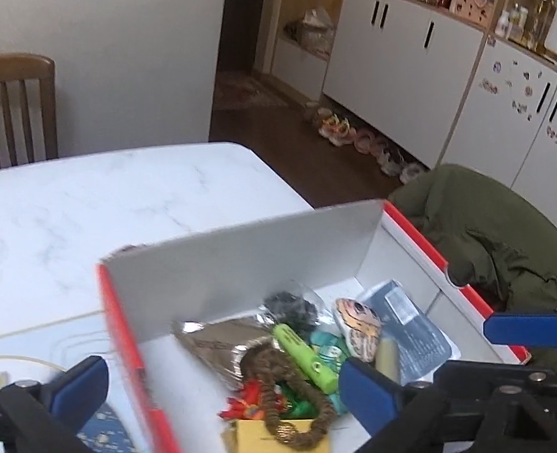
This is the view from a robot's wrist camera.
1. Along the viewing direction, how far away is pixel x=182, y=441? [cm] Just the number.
28.1
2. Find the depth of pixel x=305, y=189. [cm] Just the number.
201.4
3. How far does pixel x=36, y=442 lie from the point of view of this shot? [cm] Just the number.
6.0
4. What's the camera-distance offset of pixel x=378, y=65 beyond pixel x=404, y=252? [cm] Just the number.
180.4
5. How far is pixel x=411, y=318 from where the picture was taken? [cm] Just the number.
35.4
